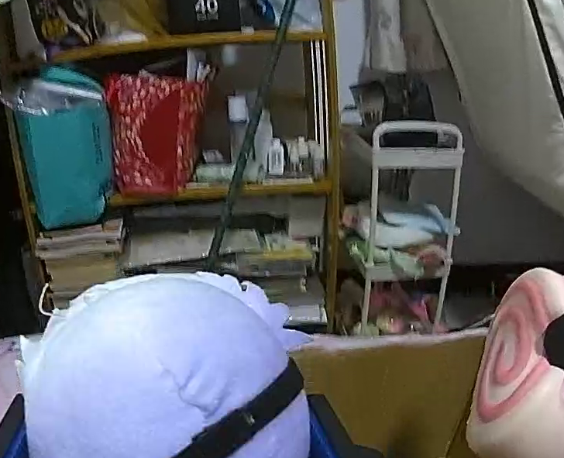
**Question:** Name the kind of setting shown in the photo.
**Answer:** a cluttered room with storage shelves

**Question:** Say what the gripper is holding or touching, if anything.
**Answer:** a pale lavender, rounded plush-like object

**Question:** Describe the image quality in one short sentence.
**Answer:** The image is somewhat soft and grainy, with dim indoor lighting.

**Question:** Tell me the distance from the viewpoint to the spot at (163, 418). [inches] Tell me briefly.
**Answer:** Somewhere near 3.1 in.

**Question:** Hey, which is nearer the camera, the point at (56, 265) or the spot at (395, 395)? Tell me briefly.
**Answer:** Should be the spot at (395, 395).

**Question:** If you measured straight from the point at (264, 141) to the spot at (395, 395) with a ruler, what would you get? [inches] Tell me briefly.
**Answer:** Roughly 33.8 in in a straight line.

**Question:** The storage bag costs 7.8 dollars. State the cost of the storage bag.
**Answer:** 7.8 dollars

